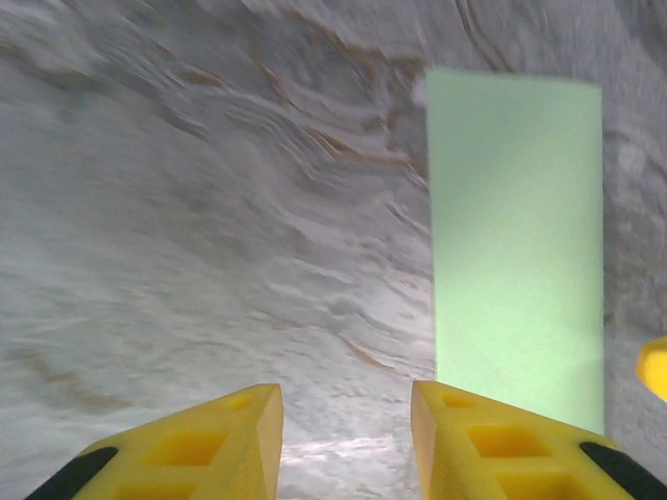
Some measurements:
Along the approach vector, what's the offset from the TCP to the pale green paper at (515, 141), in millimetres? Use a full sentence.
Depth-wise, along the approach, the pale green paper at (515, 141) lies in front of the fingers by 126 millimetres.
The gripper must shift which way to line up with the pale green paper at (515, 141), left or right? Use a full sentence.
The pale green paper at (515, 141) is positioned to the gripper's right.
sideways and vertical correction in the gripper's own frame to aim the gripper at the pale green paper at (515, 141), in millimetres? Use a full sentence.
To line the gripper up with the pale green paper at (515, 141) in its own frame, it should move 80 millimetres to the right and 36 millimetres up.
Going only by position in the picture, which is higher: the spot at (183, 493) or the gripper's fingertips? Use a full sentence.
In the picture, the gripper's fingertips appear higher than the spot at (183, 493).
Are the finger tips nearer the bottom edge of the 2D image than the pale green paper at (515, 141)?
Yes.
